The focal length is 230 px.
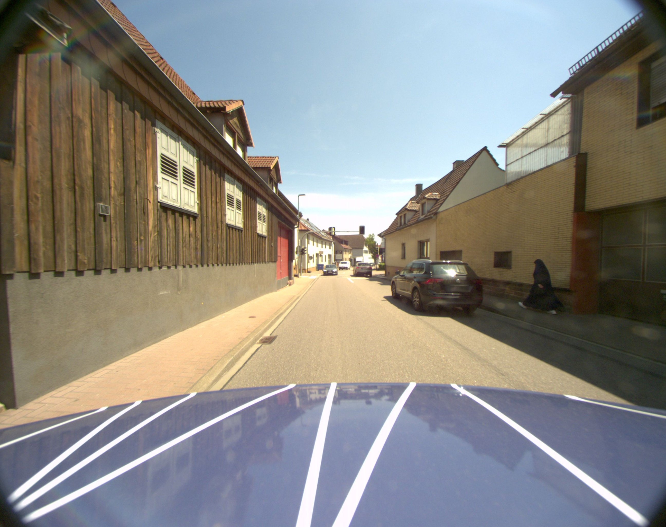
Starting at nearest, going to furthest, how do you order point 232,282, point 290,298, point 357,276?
point 232,282
point 290,298
point 357,276

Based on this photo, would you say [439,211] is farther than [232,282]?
Yes

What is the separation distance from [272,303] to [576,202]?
9.86m

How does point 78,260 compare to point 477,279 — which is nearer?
point 78,260

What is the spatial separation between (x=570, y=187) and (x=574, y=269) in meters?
2.26

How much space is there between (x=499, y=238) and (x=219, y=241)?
10.0 meters

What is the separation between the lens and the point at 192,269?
16.5 ft

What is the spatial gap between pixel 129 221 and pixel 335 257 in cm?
6290

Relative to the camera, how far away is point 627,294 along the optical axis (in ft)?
18.8

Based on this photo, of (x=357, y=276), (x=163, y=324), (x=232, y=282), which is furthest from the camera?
(x=357, y=276)

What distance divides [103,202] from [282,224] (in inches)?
400

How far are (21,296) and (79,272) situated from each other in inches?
22.1

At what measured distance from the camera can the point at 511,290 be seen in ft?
28.6

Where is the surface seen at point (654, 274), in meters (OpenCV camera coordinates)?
(7.17, 0.18, 5.24)

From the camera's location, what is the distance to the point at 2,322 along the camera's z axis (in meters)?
2.20

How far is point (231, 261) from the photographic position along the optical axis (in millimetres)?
6849

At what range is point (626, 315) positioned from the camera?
5713mm

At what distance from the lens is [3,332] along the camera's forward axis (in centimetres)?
222

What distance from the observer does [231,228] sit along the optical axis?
675cm

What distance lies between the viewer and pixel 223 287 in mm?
6439

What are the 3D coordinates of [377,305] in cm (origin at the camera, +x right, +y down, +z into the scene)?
(165, 150, 894)

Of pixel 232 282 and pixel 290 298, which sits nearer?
pixel 232 282

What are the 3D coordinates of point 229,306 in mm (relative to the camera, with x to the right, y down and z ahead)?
(-3028, 1158, 6752)
